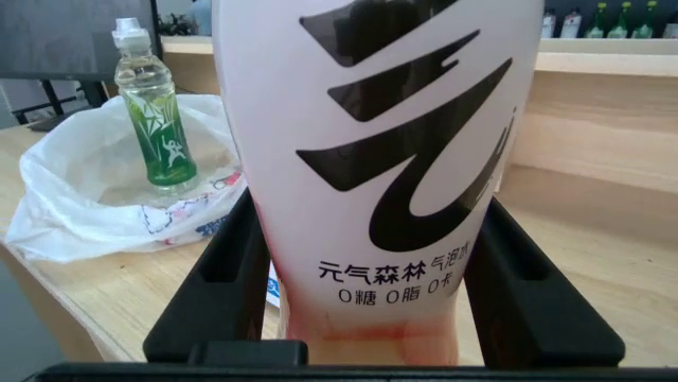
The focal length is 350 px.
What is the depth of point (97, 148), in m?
0.513
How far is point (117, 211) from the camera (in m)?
0.427
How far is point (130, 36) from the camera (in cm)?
43.4
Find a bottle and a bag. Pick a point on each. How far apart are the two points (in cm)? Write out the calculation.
Bottle: at (144, 83), depth ≈ 44.6 cm
Bag: at (92, 212), depth ≈ 42.8 cm
Difference across the image ≈ 17.4 cm
Depth difference = 44.6 − 42.8 = 1.8 cm
Straight-line distance = √(difference across the image² + depth difference²) = √(17.4² + 1.8²) = 17.5 cm
